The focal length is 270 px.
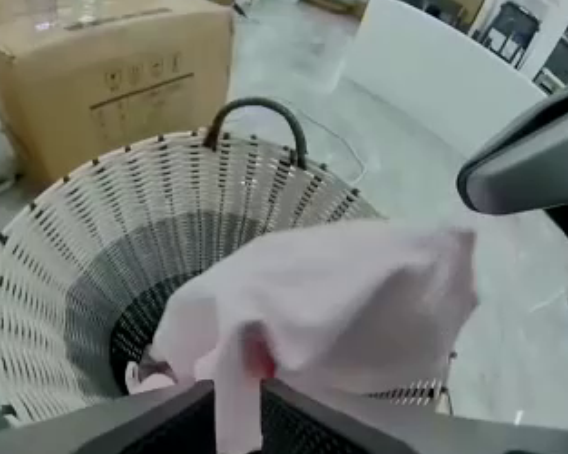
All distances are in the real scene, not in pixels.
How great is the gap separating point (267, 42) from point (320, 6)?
8.732 feet

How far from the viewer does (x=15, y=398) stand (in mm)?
107

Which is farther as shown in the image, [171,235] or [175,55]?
[175,55]

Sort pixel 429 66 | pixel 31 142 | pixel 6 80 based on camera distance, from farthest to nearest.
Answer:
pixel 429 66 > pixel 31 142 > pixel 6 80

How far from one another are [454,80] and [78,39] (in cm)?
171.1

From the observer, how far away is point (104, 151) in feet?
1.717

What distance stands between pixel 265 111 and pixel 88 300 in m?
1.067

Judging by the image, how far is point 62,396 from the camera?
0.163 m

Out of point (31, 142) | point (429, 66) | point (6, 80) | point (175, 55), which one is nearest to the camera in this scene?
point (6, 80)

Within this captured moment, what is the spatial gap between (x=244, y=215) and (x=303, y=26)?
9.325 feet

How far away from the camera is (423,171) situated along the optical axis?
1.233 metres

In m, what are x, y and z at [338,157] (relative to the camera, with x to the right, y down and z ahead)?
(0.219, -0.279, 1.090)

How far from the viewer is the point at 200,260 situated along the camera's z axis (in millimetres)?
462

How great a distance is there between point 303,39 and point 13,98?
7.665ft

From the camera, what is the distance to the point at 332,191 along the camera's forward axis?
0.323 m

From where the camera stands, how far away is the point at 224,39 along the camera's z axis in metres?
0.618

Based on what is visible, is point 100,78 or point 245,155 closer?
point 245,155

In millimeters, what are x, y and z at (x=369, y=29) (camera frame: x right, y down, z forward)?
(546, -1190, 1483)

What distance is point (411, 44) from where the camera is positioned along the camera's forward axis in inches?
55.08

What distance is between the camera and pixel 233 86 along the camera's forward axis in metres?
1.257

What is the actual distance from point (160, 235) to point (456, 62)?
5.650ft

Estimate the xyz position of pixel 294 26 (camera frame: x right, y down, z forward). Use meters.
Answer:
(0.159, -1.920, 2.348)

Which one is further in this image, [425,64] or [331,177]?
[425,64]
